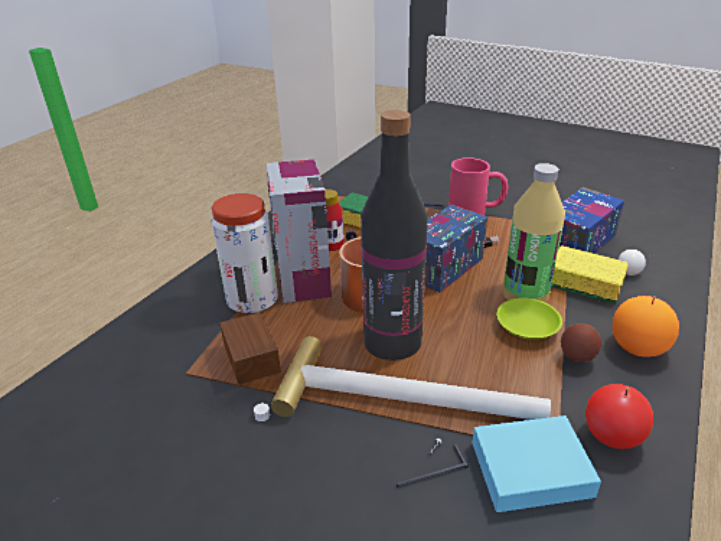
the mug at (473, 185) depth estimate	978 millimetres
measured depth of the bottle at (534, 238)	760 millimetres
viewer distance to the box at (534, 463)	568 millimetres
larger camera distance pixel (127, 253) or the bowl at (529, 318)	pixel (127, 253)
